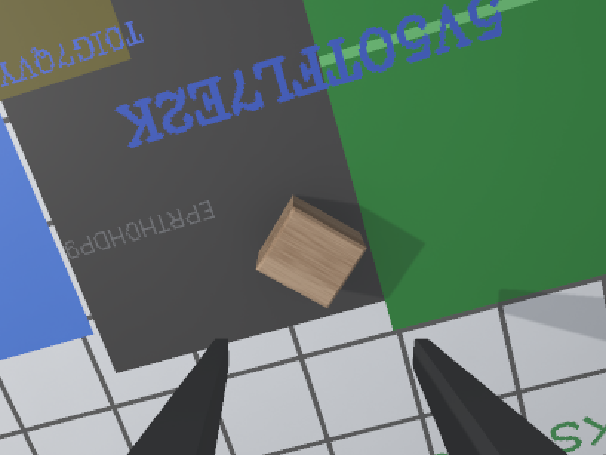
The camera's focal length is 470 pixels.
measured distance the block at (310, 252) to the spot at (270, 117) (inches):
1.9
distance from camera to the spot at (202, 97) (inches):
6.3
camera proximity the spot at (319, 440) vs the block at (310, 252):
block at (310, 252)
